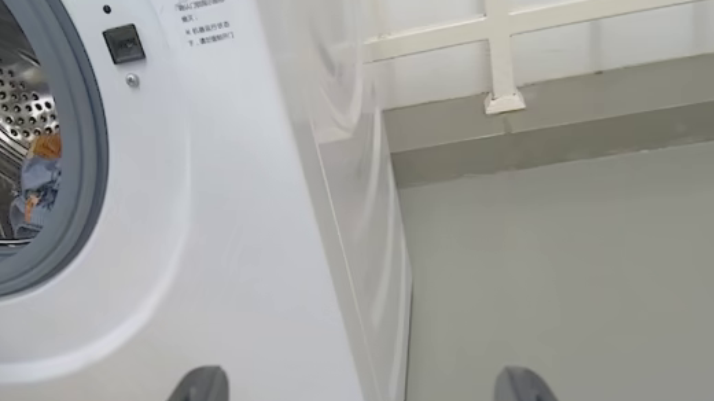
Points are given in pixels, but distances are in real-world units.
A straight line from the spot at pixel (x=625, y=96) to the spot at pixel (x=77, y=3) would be 33 inches long.
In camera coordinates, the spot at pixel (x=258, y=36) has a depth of 15 inches.
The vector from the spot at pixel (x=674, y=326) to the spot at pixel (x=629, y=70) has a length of 21 inches.
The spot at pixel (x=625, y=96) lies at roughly 41 inches from the camera.
